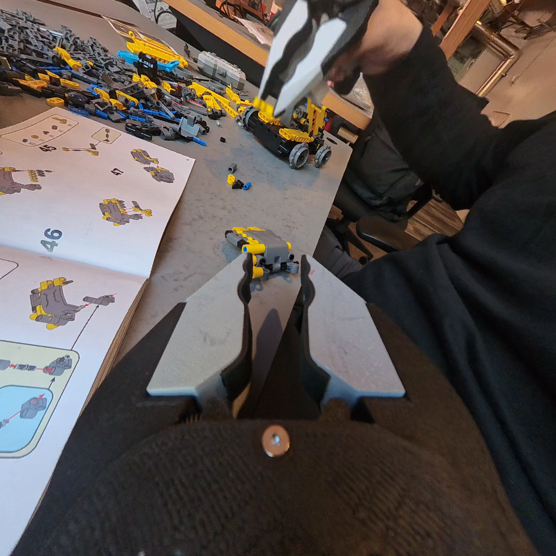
Q1. How far off is the surface at (418, 52) from whoever took this picture?
A: 0.288 metres B: 0.169 metres
A1. A

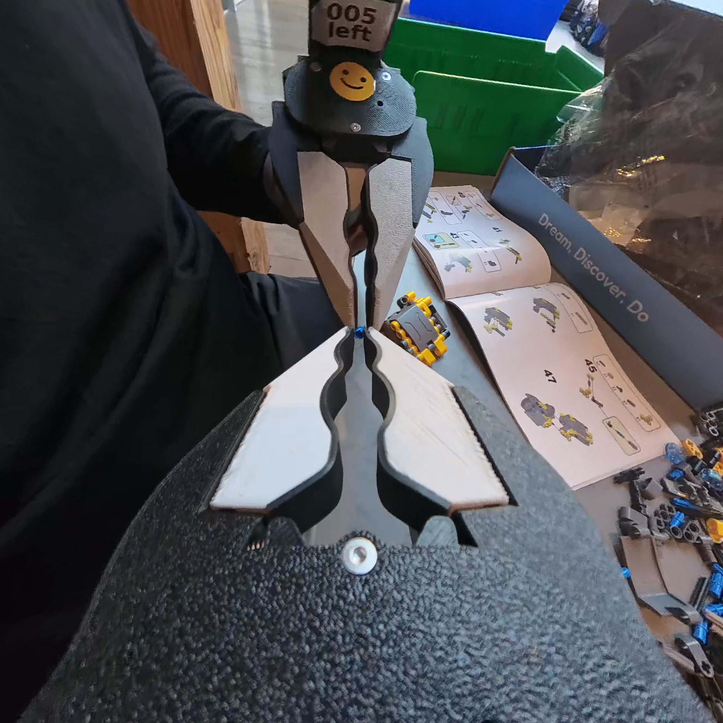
Q2. How far off is the surface at (673, 43) from whoever took this picture?
A: 0.459 metres B: 0.248 metres
A2. B

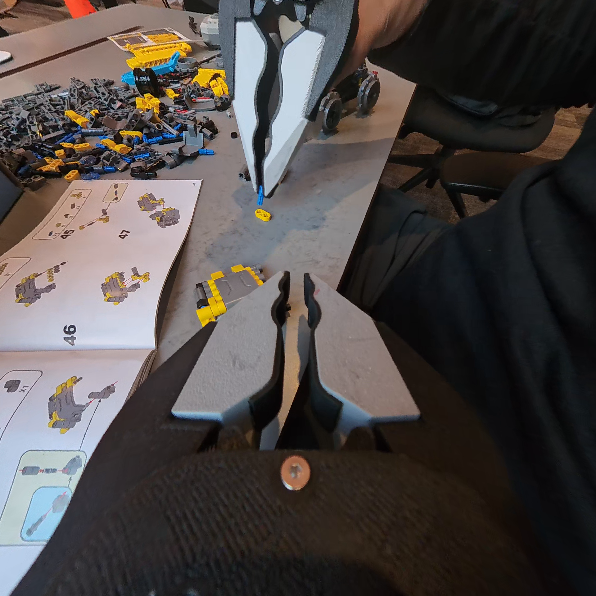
Q3. How far off is the surface at (303, 253) from whoever took this picture?
A: 0.442 metres B: 0.942 metres C: 2.007 metres D: 0.207 metres
A3. D

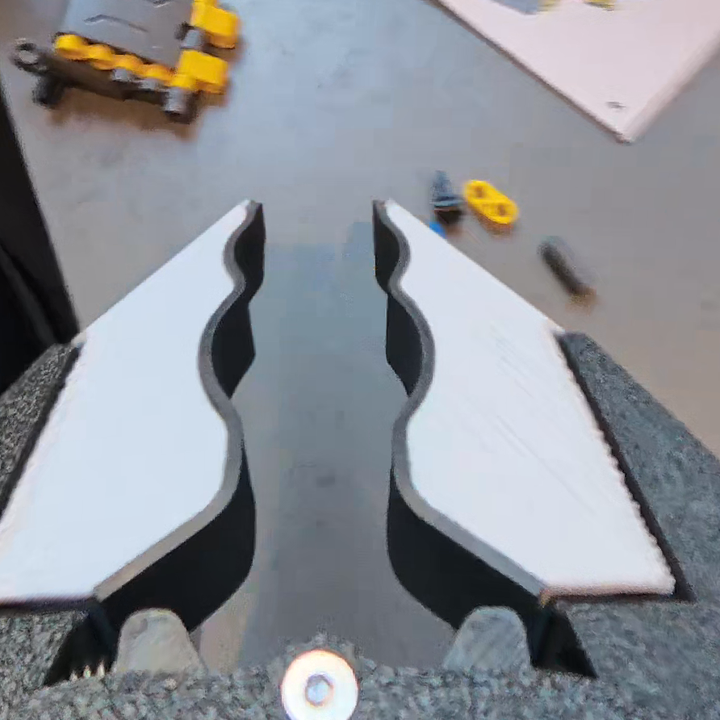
Q4. How far off is the surface at (580, 299) from whoever took this picture?
A: 0.094 metres B: 0.183 metres
A4. B

